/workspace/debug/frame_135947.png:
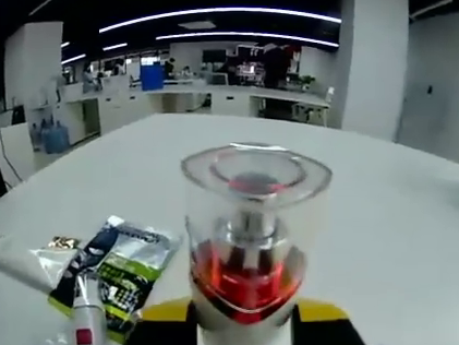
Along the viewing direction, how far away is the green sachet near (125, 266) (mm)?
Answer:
217 mm
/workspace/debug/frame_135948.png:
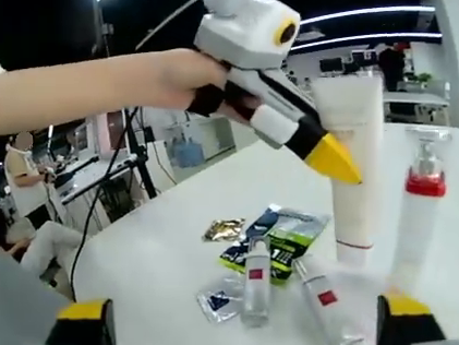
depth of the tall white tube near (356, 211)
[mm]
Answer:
172 mm
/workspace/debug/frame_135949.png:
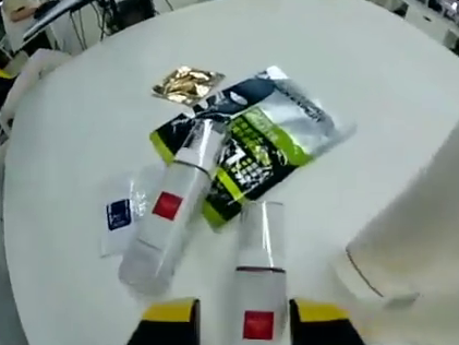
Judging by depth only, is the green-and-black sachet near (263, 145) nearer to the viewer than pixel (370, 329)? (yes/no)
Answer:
no
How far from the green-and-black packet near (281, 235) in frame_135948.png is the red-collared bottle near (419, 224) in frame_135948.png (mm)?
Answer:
208 mm
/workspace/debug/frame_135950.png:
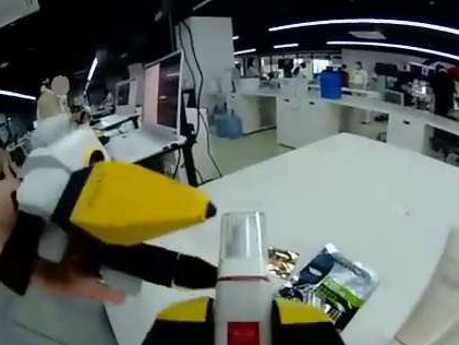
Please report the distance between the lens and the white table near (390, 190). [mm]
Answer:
509 mm
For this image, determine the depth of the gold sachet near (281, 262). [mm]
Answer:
346 mm
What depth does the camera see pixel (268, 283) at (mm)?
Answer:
101 mm
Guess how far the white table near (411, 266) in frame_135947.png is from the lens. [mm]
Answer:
211 mm
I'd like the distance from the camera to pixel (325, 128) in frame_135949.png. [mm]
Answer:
193 mm
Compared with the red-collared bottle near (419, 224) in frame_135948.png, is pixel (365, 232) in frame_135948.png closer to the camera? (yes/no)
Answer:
no
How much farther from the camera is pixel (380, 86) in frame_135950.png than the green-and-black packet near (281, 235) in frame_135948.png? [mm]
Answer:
3635 mm
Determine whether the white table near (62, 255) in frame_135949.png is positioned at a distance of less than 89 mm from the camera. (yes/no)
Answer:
no
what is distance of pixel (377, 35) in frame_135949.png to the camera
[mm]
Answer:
353 mm
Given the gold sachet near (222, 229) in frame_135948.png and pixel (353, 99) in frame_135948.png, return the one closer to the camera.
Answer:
pixel (353, 99) in frame_135948.png
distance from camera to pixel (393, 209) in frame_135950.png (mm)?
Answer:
428 mm
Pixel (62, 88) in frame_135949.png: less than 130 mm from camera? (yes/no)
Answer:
no
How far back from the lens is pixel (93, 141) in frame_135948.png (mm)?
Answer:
1341 mm
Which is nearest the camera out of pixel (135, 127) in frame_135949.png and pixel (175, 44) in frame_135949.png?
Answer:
pixel (135, 127) in frame_135949.png
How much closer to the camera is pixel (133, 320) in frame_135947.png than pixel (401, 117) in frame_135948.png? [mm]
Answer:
2162 mm
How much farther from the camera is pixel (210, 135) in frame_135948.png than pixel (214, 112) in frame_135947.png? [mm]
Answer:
1723 mm
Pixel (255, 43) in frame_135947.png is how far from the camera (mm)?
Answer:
5025 mm
